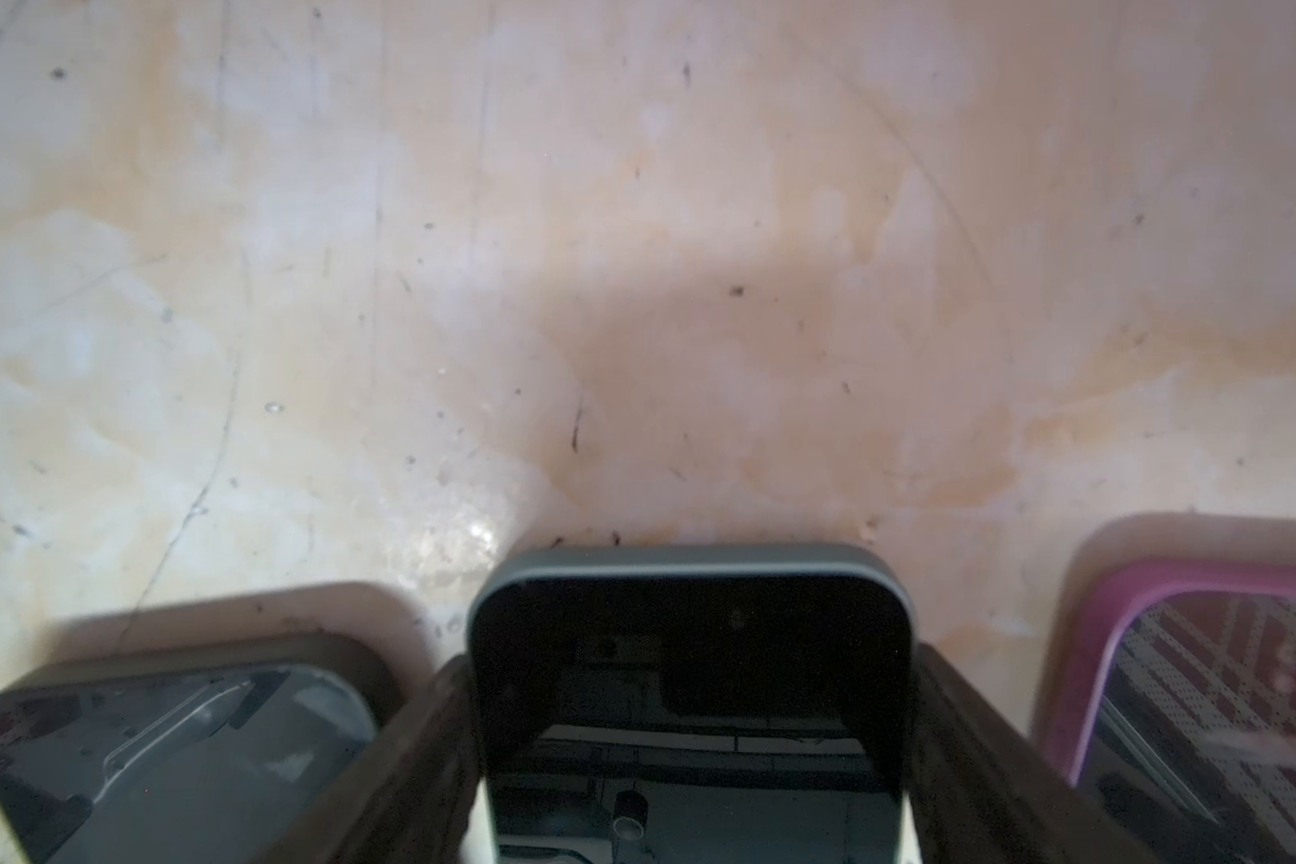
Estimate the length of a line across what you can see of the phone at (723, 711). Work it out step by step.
Physical size ≈ 7.0 cm
Edge pixels: (477, 711), (906, 711)
Size in the image = 906 - 477 = 429 px
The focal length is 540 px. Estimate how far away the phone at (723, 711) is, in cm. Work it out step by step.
Depth = focal length · physical size / size in the image = 540 · 7.0 / 429 = 8.8 cm
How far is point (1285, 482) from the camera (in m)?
0.090
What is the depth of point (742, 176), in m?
0.080
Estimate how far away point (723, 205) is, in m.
0.081
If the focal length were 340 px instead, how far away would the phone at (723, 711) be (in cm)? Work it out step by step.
Depth = focal length · physical size / size in the image = 340 · 7.0 / 429 = 5.5 cm
